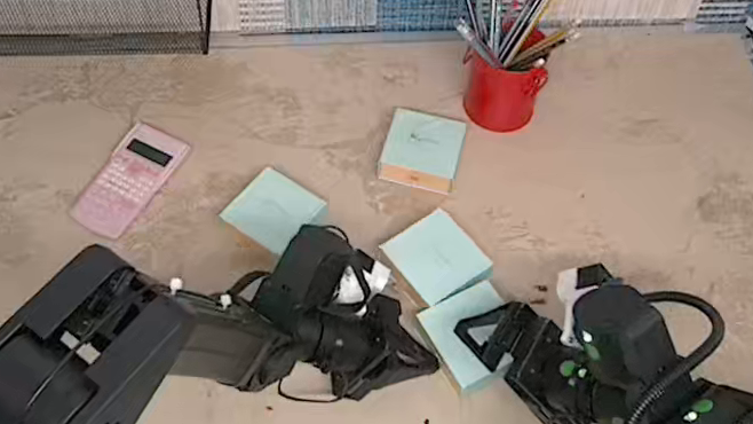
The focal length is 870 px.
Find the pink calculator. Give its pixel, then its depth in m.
(117, 195), 1.049 m
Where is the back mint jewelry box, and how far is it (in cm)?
(418, 150), 106.4 cm
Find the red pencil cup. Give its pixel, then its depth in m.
(494, 100), 1.109 m
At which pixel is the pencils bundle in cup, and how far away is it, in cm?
(506, 31), 108.5 cm
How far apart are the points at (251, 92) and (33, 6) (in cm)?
33.6
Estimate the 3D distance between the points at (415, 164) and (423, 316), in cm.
20.5
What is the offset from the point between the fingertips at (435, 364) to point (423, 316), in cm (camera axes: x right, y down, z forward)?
-1.1, -4.8, 1.2
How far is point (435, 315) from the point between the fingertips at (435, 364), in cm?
5.1
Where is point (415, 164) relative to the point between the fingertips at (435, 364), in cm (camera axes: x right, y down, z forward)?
-0.4, -20.3, 14.6
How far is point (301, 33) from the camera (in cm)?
126.6
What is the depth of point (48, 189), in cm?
107.7
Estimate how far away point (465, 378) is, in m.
0.880
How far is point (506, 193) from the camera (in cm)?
106.7
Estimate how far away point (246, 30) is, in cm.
126.3
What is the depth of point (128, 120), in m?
1.141
